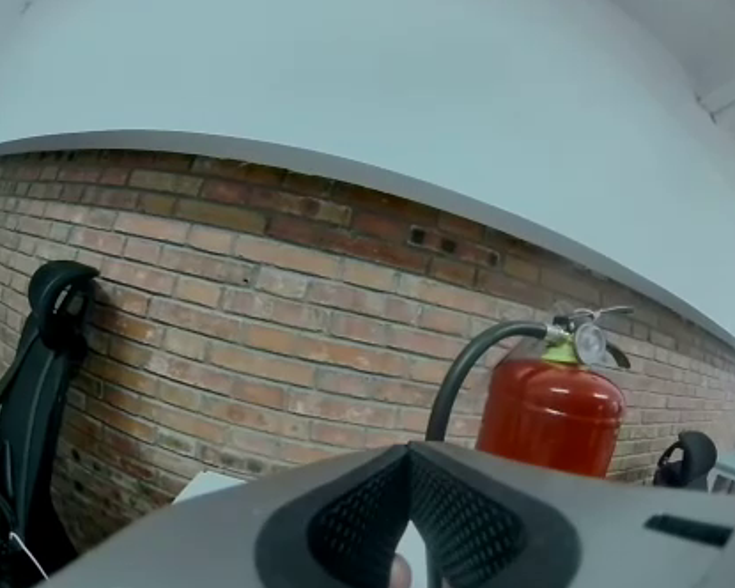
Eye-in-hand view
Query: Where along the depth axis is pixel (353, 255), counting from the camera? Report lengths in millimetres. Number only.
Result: 581
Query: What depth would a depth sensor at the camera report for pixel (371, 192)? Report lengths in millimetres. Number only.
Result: 595
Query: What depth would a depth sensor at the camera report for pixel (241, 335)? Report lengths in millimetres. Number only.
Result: 551
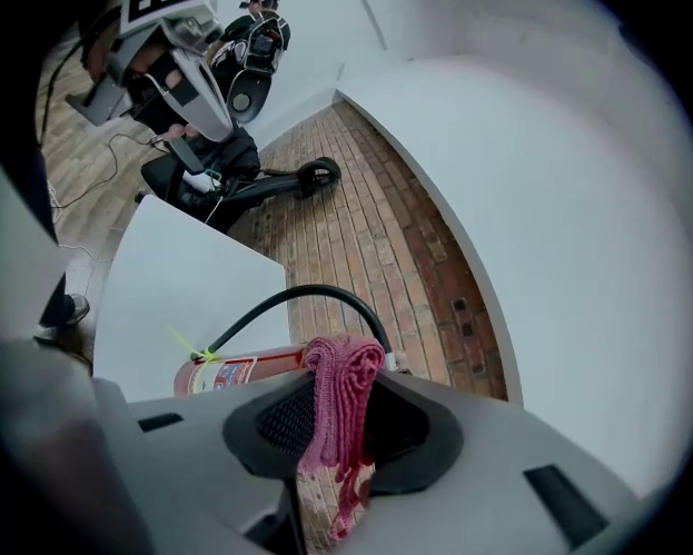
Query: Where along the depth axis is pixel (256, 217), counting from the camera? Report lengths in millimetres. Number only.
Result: 1087
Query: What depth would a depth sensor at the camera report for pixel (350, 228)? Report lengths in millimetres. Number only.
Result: 709
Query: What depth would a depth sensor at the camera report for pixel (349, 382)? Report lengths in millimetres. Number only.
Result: 83
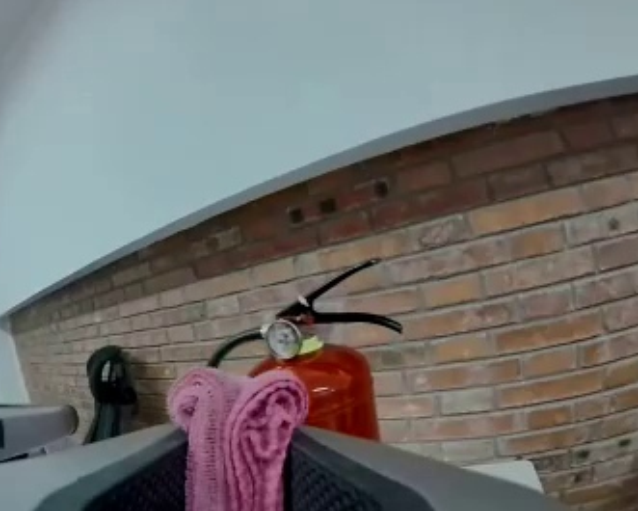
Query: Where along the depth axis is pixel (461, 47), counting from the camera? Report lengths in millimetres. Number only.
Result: 435
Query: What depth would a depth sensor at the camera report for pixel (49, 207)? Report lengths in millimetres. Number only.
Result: 794
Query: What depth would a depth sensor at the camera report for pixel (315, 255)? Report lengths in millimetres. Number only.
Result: 669
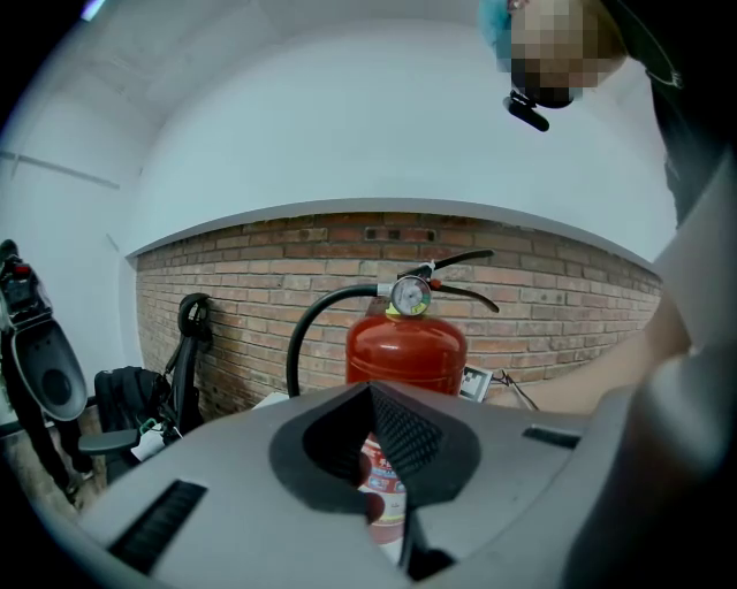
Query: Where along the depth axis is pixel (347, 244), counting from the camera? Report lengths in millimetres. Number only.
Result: 573
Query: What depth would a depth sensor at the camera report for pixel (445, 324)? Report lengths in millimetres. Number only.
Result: 161
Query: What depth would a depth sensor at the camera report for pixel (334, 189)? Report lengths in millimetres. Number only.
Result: 423
